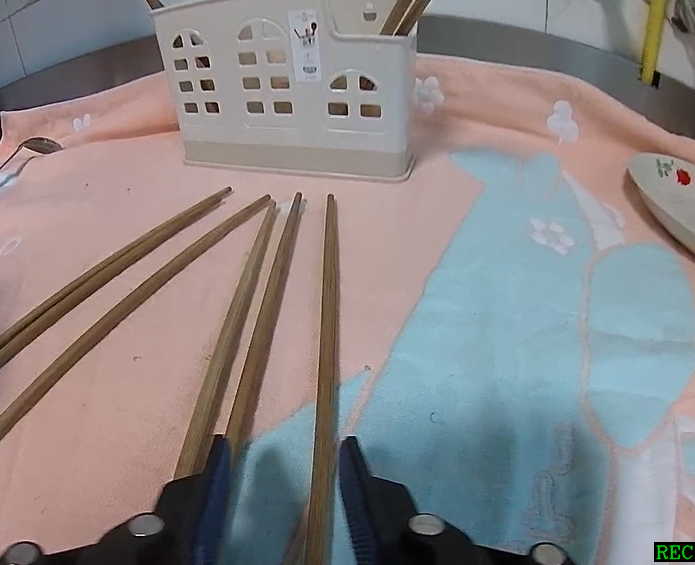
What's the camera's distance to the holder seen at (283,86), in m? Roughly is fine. about 0.27 m
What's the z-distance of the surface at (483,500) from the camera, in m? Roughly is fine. about 0.13 m
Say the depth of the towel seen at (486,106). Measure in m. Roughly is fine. about 0.38 m
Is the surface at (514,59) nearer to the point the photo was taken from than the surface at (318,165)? no
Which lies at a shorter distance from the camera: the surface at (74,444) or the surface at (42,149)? the surface at (74,444)
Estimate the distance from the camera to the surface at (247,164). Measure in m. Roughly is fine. about 0.32 m
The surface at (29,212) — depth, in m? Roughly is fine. about 0.30 m
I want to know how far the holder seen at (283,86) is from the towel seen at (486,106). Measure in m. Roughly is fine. about 0.22 m
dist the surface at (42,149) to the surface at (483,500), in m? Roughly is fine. about 0.53 m
